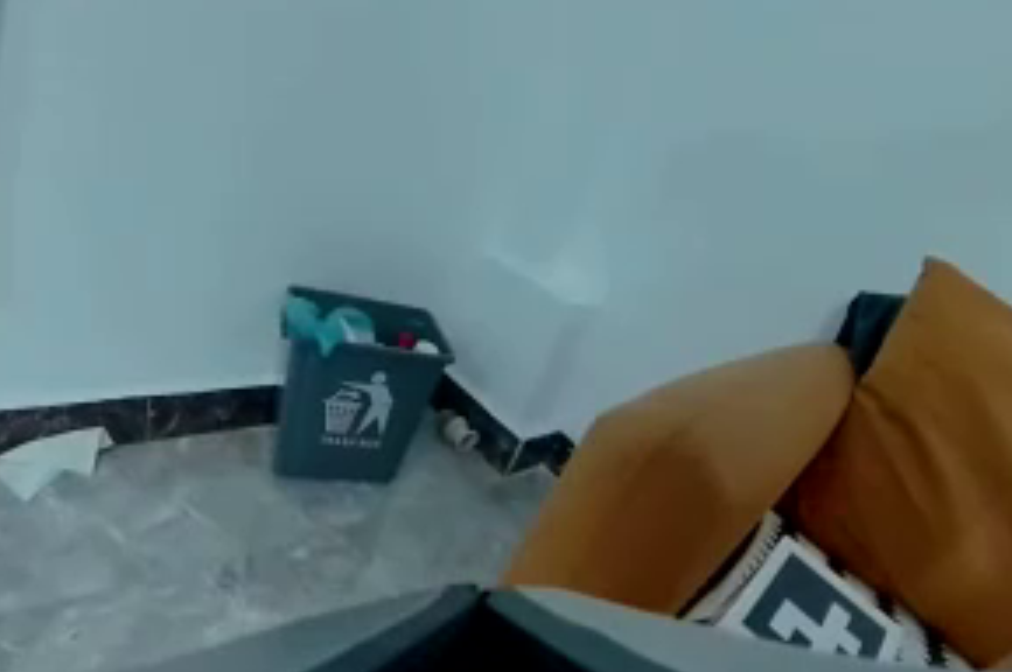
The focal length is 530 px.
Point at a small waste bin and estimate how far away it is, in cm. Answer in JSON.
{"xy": [355, 404], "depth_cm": 80.7}
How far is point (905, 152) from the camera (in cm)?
61.9
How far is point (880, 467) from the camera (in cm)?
47.1
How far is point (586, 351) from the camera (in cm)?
100.3
